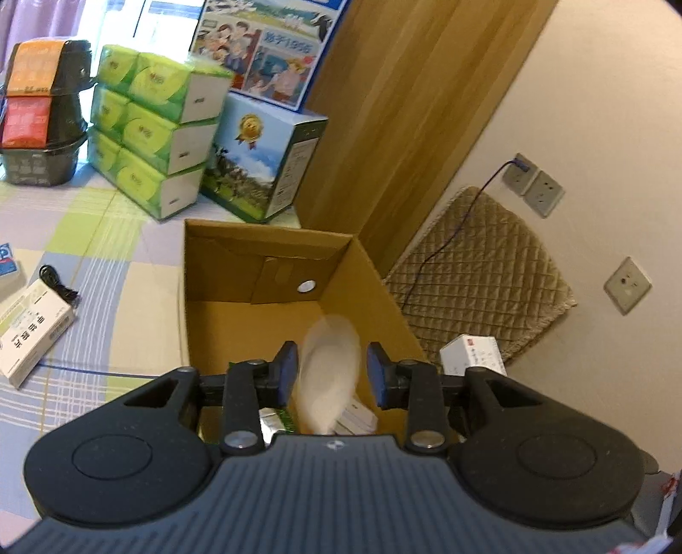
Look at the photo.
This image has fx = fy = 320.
<question>How much farther than the surface at column 122, row 328 is the surface at column 531, row 258 from the camera?</question>
<answer>28.3 cm.</answer>
<question>How much farther than the surface at column 575, row 256 is the surface at column 431, row 262 from the camera?</question>
<answer>27.4 cm.</answer>
<question>How much farther than the surface at column 341, row 82 is the surface at column 419, row 295 from the camera?</question>
<answer>27.9 cm.</answer>
<question>distance from camera to the surface at column 455, row 198?</question>
<answer>78.1 cm.</answer>
<question>Based on this photo, what's the distance between the surface at column 531, row 258 and the surface at column 341, row 82?</question>
<answer>54.4 cm.</answer>
<question>how far is the surface at column 122, row 328 from the surface at column 431, row 262 in real life</question>
<answer>72.3 cm.</answer>
<question>dist the surface at column 419, row 295 to the surface at column 575, row 256?</question>
<answer>42.8 cm.</answer>
